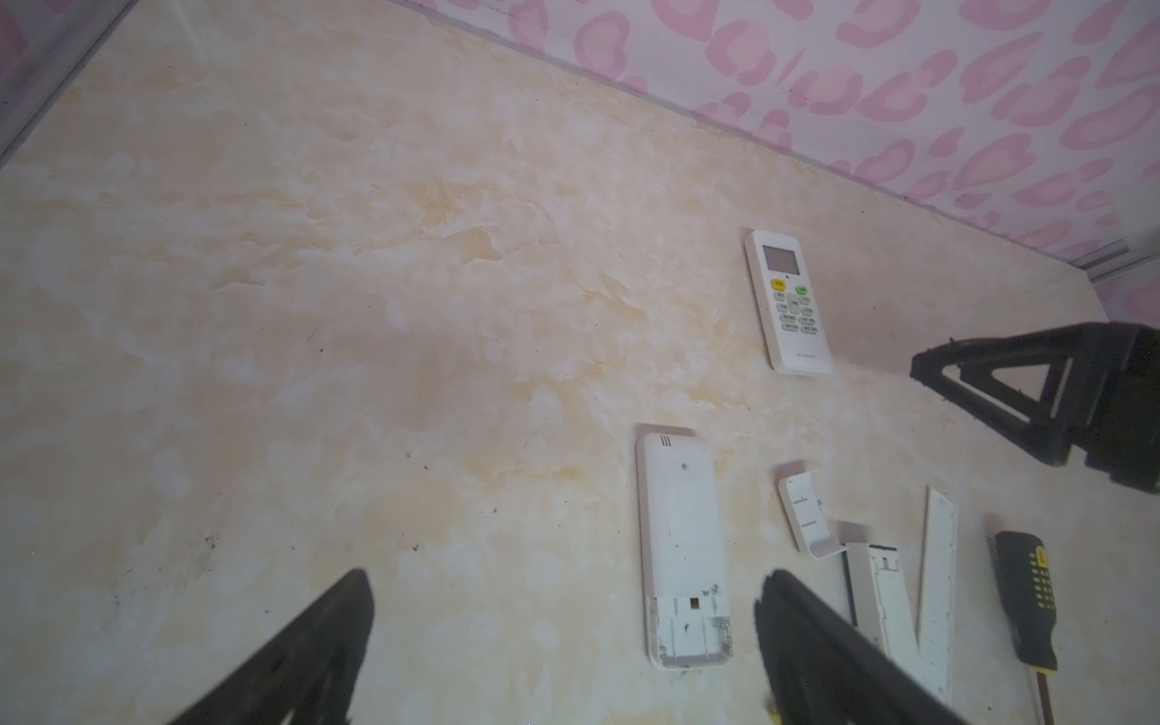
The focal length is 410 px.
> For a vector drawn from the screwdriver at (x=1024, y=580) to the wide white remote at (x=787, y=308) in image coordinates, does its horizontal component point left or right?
left
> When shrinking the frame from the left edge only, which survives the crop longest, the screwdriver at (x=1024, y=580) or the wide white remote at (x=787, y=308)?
the screwdriver
